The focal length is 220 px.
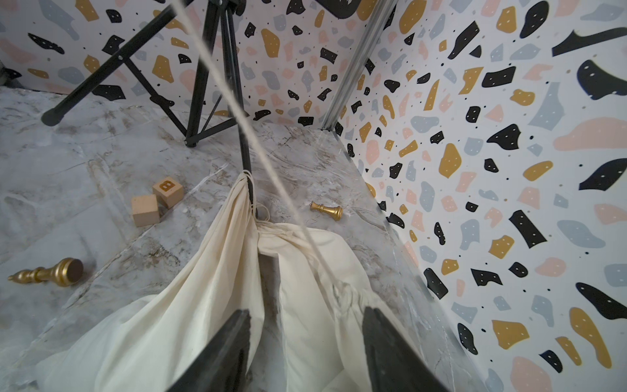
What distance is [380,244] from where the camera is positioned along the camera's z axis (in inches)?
18.85

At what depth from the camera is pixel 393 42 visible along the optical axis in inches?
21.05

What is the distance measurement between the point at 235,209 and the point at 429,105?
44.2cm

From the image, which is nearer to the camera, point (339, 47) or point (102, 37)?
point (102, 37)

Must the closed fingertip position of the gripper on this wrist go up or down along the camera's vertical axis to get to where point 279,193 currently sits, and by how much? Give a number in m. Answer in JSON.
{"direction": "up", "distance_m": 0.054}

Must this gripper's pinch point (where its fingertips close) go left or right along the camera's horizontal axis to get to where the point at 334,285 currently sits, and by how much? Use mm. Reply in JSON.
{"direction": "right", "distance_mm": 32}

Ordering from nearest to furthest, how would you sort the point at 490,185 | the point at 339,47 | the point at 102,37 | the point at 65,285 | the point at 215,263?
the point at 215,263 < the point at 65,285 < the point at 490,185 < the point at 102,37 < the point at 339,47

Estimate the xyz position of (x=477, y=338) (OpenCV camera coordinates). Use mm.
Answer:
(312, 247, 404)

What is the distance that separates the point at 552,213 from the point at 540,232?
1.20 inches

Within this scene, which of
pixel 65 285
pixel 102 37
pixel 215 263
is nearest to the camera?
pixel 215 263

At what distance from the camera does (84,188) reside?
1.053ft

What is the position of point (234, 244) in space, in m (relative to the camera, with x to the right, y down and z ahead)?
(-0.086, 0.054, 0.255)

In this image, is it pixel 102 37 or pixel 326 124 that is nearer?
pixel 102 37

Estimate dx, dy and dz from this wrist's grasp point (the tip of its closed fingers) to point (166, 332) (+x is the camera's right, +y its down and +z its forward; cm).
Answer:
(-11.5, 5.2, 8.1)

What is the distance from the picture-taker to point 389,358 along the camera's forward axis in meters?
0.072

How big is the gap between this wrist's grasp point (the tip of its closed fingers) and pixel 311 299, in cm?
16.6

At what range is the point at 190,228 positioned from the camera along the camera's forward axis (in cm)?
34.4

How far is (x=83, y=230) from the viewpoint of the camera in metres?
0.289

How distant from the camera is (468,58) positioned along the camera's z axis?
40.2 cm

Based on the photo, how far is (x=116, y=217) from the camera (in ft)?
1.029

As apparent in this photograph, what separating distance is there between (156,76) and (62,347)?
492 mm

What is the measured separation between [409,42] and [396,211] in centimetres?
36.5

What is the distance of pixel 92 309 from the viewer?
247mm

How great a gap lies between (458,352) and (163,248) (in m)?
0.532

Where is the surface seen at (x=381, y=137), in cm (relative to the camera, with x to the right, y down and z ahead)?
(19.1, -14.0, 57.7)

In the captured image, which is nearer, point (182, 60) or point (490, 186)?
point (490, 186)

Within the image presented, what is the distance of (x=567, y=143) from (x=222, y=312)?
0.489 meters
